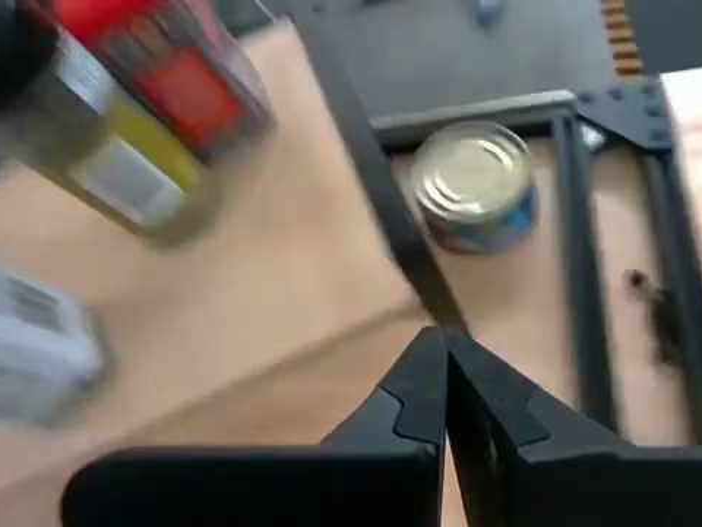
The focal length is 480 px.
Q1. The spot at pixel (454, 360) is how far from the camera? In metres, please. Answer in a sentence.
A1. The estimated depth of the spot at pixel (454, 360) from the camera is 0.085 metres.

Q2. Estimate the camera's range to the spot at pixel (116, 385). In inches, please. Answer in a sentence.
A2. In camera coordinates, the spot at pixel (116, 385) has a depth of 8.7 inches.

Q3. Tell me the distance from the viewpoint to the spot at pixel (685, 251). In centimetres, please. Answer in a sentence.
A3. From where the picture was taken, the spot at pixel (685, 251) is about 27.4 centimetres away.

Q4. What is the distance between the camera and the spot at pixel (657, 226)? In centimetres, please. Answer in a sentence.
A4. The spot at pixel (657, 226) sits 28.7 centimetres from the camera.

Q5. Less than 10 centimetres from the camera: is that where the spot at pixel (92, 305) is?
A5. No

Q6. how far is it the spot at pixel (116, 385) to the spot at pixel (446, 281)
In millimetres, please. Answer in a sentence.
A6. The straight-line distance between the spot at pixel (116, 385) and the spot at pixel (446, 281) is 210 millimetres.

